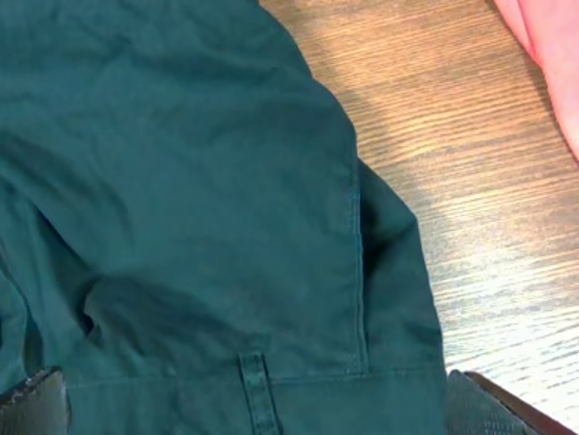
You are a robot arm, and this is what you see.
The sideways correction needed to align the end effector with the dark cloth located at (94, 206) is 96 mm left.
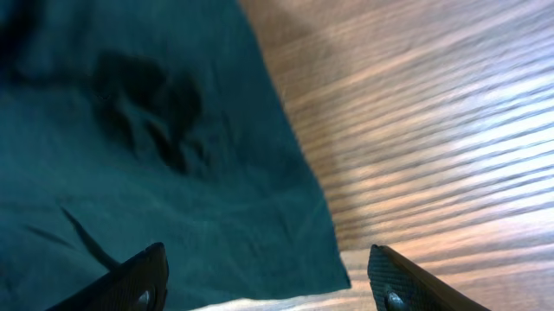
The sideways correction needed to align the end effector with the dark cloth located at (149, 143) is 76 mm left.
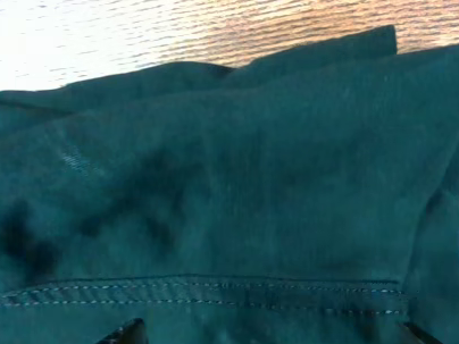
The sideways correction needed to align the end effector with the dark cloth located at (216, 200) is 21 mm left.
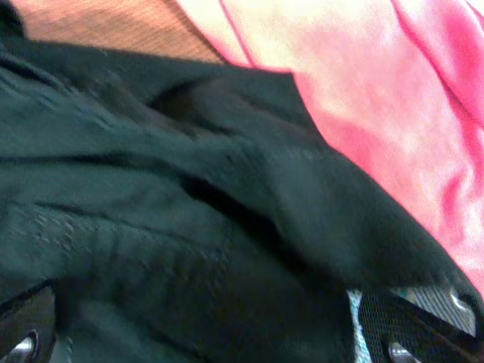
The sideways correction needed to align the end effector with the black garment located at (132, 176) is 29 mm left.
